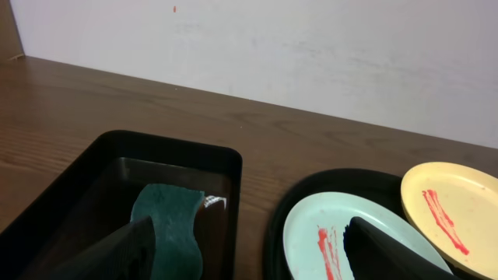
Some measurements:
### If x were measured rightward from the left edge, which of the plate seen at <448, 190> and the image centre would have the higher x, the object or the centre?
The object

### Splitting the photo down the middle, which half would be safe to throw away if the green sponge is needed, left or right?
Right

